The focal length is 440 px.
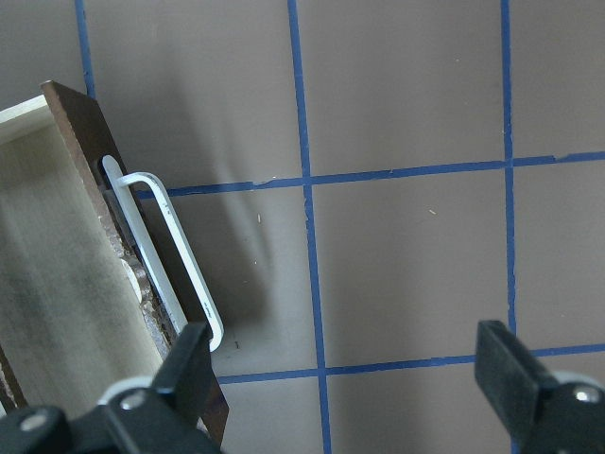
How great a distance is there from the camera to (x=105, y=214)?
0.334 m

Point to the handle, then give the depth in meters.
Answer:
(183, 249), 0.367 meters

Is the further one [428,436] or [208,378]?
[428,436]

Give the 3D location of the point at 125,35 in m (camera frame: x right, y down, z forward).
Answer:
(-0.205, -0.210, 0.489)

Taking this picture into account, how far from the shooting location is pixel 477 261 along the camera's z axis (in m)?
0.526

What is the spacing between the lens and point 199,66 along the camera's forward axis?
0.494 m

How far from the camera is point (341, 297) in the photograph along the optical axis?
530mm

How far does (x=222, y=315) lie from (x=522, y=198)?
1.246 feet

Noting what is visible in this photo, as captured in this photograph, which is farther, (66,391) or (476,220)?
(476,220)

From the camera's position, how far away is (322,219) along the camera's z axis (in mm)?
518

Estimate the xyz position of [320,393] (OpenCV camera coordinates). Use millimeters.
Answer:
(13, 208, 546)

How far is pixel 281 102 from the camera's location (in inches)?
19.69

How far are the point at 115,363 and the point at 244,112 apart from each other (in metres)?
0.294

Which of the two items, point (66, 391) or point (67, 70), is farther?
point (67, 70)

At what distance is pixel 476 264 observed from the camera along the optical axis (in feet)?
1.727

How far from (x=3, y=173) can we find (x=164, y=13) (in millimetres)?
237

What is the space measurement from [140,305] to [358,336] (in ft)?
0.911

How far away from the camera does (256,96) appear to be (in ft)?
1.637
